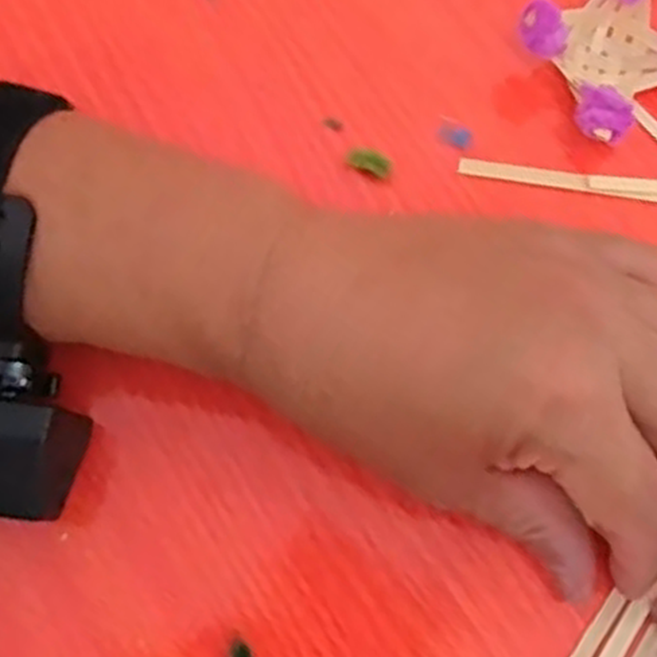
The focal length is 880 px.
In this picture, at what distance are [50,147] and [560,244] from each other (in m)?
0.13

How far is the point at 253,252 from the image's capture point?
22.1cm

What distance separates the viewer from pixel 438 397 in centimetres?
20.4

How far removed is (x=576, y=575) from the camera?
0.25m

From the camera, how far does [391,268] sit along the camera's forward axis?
0.22 m

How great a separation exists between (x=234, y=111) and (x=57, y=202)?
96 mm

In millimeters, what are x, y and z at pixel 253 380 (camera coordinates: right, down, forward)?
(-18, 12, 223)

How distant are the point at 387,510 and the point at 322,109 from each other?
0.13m

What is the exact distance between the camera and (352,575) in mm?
259

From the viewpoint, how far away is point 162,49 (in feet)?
1.00

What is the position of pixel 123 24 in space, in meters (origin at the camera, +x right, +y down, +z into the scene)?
(-0.073, -0.110, 0.307)

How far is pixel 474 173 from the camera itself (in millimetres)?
289

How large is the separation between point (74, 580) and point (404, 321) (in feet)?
0.41

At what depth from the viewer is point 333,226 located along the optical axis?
9.08 inches

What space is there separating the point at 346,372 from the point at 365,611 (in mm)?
82

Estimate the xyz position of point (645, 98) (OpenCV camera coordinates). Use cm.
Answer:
(11.0, -8.0, 29.2)

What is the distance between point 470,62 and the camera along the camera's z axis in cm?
30.5
